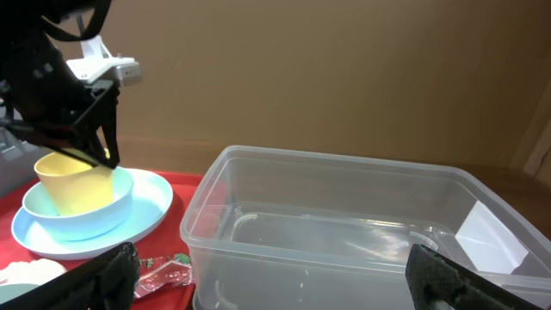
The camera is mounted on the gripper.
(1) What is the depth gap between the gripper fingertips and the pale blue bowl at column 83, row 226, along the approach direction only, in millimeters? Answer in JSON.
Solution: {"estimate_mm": 172}
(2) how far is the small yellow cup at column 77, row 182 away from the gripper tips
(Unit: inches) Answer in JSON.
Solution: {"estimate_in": 12.2}
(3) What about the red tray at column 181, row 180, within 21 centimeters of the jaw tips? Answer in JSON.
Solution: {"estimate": false}
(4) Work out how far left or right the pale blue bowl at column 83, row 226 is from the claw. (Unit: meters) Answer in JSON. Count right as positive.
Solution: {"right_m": -0.211}
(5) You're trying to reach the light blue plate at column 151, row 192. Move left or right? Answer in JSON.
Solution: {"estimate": "left"}
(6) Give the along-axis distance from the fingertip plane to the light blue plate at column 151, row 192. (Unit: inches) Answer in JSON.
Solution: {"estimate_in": 11.2}
